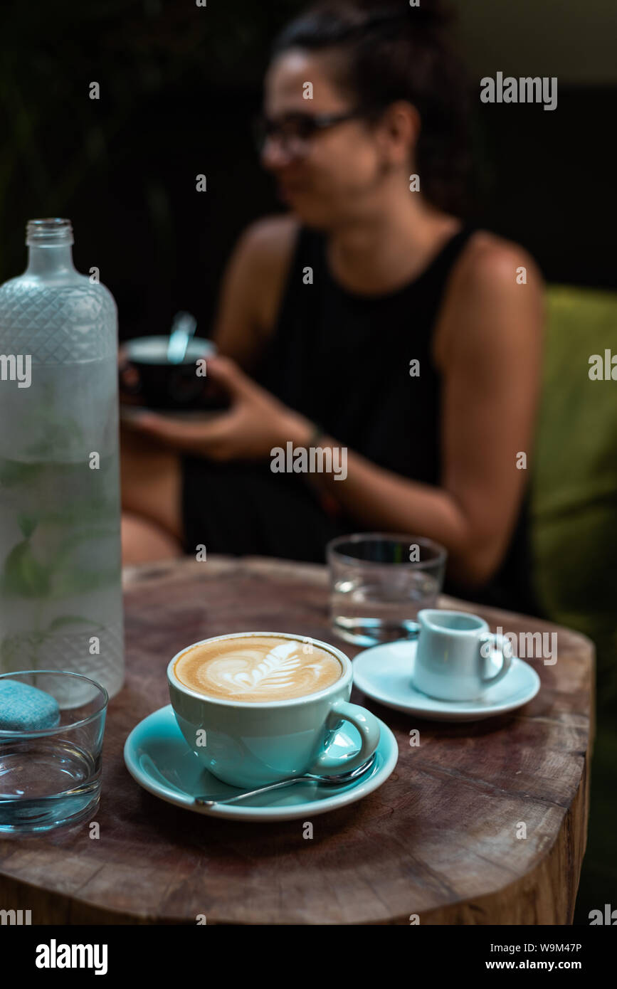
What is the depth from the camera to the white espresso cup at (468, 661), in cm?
81.1
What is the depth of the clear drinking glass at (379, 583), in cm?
101.7
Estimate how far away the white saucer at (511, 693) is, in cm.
84.3
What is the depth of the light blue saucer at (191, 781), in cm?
67.7
